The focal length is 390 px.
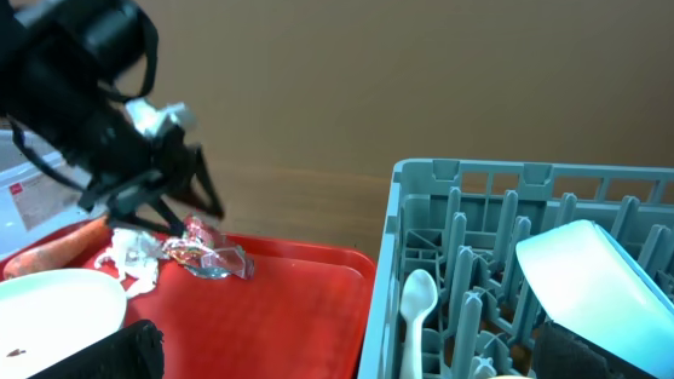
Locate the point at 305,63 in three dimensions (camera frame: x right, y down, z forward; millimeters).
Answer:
(-48, -194, 610)

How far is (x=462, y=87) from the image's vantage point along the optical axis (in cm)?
55.1

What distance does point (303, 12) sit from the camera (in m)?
0.58

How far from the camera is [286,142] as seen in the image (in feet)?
2.23

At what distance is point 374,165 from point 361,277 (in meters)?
0.27

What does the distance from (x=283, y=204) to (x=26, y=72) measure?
1.158ft

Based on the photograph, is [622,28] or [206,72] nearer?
[622,28]

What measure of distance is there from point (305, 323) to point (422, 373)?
11.6 centimetres

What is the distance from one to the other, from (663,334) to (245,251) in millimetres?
379

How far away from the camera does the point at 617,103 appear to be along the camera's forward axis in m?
0.50

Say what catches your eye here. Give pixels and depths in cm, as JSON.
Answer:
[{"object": "orange carrot", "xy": [55, 252], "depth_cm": 42.4}, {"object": "tissue", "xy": [133, 252], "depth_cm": 42.9}]

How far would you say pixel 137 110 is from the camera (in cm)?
32.3

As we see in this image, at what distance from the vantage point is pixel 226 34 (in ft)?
2.07

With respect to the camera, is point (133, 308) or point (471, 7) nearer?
point (133, 308)

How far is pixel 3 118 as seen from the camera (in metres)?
0.28

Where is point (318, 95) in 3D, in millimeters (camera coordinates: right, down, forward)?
(-28, -149, 625)

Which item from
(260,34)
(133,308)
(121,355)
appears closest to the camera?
(121,355)

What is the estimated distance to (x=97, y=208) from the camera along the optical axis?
341 mm
